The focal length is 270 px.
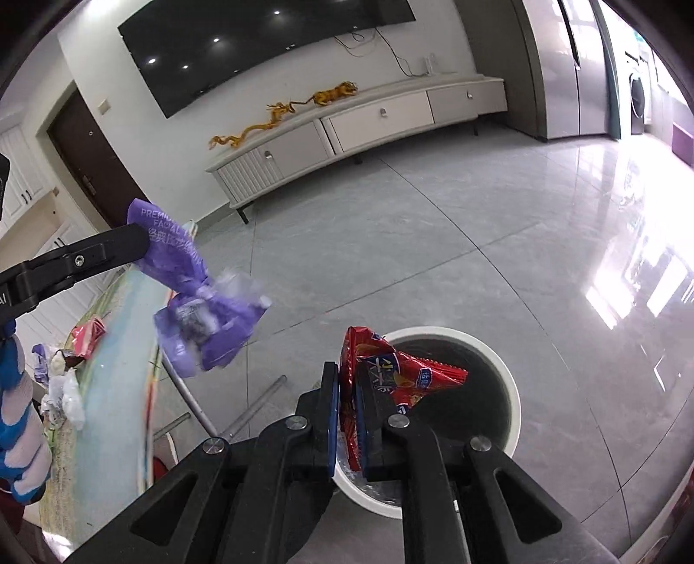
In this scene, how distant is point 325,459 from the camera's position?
2.70 inches

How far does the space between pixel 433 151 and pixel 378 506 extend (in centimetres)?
154.8

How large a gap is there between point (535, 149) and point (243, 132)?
5.344 ft

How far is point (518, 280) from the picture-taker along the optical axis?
2.071 feet

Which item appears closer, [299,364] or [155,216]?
[155,216]

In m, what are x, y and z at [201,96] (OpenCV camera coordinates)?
(-0.809, -1.179, 1.023)

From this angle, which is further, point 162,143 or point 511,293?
point 162,143

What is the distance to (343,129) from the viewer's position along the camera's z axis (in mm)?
1168

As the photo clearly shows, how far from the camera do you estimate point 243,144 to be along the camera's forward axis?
1160 mm

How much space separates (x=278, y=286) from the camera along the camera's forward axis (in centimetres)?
95.6

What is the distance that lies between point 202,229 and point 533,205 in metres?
1.94

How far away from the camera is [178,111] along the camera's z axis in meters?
1.04

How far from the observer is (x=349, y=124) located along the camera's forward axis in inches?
45.38

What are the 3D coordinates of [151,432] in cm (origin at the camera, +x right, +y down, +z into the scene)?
(-15.6, 10.6, 15.8)

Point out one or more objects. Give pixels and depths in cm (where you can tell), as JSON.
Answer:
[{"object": "purple tissue packet", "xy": [204, 312]}, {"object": "red snack bag", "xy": [390, 373], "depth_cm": 12.2}, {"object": "red wrapper", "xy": [89, 340]}]

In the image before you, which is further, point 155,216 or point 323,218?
point 323,218

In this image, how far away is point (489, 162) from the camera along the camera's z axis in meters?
1.04

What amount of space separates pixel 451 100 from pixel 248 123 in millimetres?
1177
